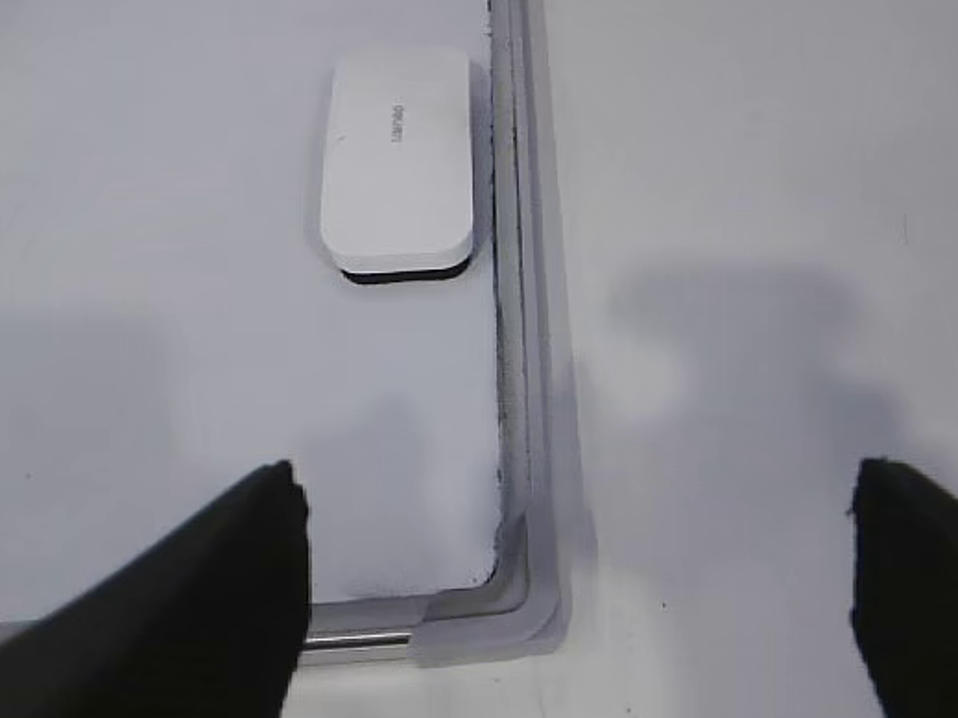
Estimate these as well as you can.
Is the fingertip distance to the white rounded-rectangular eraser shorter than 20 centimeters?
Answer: no
